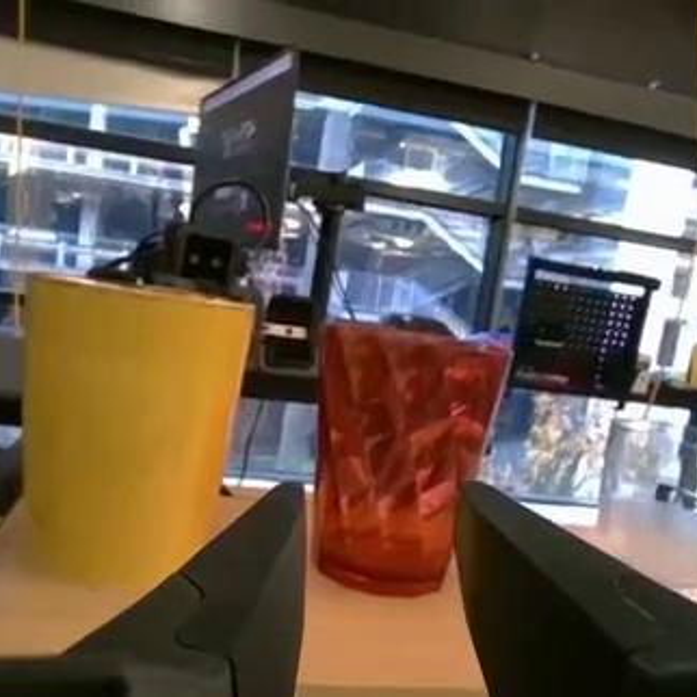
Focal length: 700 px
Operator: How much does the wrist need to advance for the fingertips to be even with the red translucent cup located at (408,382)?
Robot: Depth-wise, along the approach, the red translucent cup located at (408,382) lies in front of the fingers by 18.8 centimeters.
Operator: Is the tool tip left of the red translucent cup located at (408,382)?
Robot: Yes
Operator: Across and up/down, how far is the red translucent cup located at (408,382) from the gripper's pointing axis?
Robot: In the gripper frame, pointing the fingers straight at the red translucent cup located at (408,382) calls for a shift of 2.6 centimeters to the right and 4.7 centimeters down.
